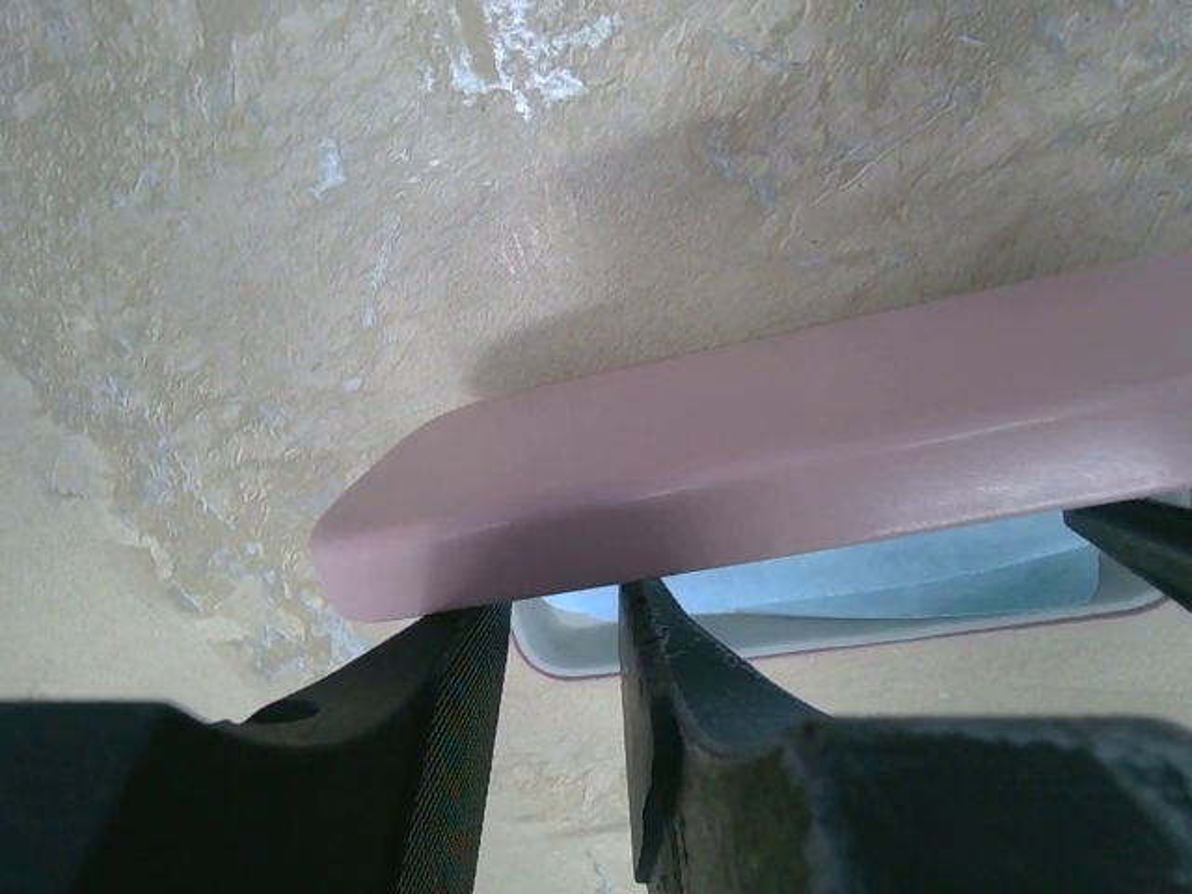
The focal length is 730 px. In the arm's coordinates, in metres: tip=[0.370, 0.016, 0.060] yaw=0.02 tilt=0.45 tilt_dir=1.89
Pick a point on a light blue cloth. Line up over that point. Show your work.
Light blue cloth: at (876, 568)
Spot straight below the gripper: (597, 481)
Offset right in the image: about 0.072 m
Offset up in the image: about -0.015 m
Image right, in the arm's axes = (cos(yaw), sin(yaw)) = (cos(0.02), sin(0.02)) = (1.000, 0.020)
Image up, in the arm's axes = (-sin(yaw), cos(yaw)) = (-0.020, 1.000)
Move = offset right * image right + offset up * image up = 0.072 * (1.000, 0.020) + (-0.015) * (-0.020, 1.000) = (0.072, -0.014) m
Goal = tip + move = (0.370, 0.016) + (0.072, -0.014) = (0.442, 0.002) m
Length of the move = sqrt(0.072^2 + (-0.014)^2) = 0.073 m
Already lined up (within 0.02 m)? 0.073 >= 0.02, so no
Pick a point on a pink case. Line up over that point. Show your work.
Pink case: at (801, 449)
Spot straight below the gripper: (597, 481)
Offset right in the image: about 0.039 m
Offset up in the image: about 0.043 m
Image right, in the arm's axes = (cos(yaw), sin(yaw)) = (cos(0.02), sin(0.02)) = (1.000, 0.020)
Image up, in the arm's axes = (-sin(yaw), cos(yaw)) = (-0.020, 1.000)
Move = offset right * image right + offset up * image up = 0.039 * (1.000, 0.020) + 0.043 * (-0.020, 1.000) = (0.038, 0.044) m
Goal = tip + move = (0.370, 0.016) + (0.038, 0.044) = (0.408, 0.060) m
Length of the move = sqrt(0.038^2 + 0.044^2) = 0.058 m
Already lined up (within 0.02 m)? 0.058 >= 0.02, so no
